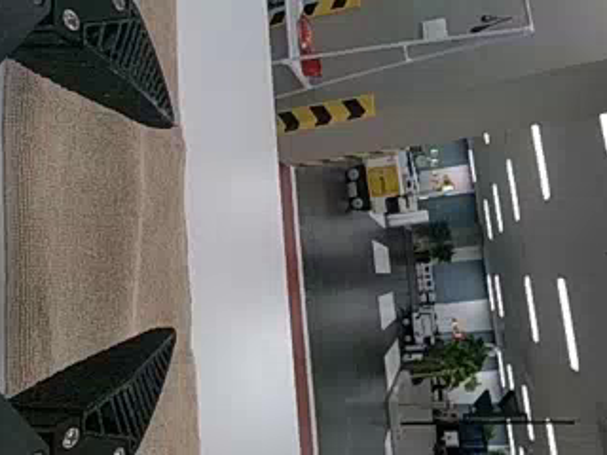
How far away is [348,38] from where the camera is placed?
227.5 centimetres

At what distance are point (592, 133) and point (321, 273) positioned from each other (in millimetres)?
3093

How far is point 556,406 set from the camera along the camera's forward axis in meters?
6.715

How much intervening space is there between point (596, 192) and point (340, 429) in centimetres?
350.3

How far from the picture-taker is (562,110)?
7.777 ft

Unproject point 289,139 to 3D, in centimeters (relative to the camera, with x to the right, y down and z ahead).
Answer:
(-8.3, -54.8, 257.5)

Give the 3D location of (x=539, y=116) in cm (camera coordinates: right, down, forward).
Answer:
(147.1, -69.2, 243.9)

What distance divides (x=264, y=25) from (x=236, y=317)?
0.472 m

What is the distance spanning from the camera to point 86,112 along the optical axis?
0.281 m

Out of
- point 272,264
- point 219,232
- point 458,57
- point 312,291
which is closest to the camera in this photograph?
point 219,232

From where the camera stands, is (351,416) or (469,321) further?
(469,321)

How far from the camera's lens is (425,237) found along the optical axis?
9.754m

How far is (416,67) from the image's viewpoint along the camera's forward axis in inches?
83.03

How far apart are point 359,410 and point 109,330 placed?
4757 mm

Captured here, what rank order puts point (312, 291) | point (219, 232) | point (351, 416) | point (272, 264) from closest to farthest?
point (219, 232), point (272, 264), point (312, 291), point (351, 416)

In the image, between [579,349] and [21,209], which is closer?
[21,209]

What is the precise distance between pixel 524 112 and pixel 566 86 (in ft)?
1.088

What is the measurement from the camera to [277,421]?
55.3 cm

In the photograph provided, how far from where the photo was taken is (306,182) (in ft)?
12.495

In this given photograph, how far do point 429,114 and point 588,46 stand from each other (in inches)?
32.26

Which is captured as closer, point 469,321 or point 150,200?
point 150,200

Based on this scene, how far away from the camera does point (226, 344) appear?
0.462 m

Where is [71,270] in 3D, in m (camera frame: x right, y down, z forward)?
(-0.139, 0.026, 0.259)
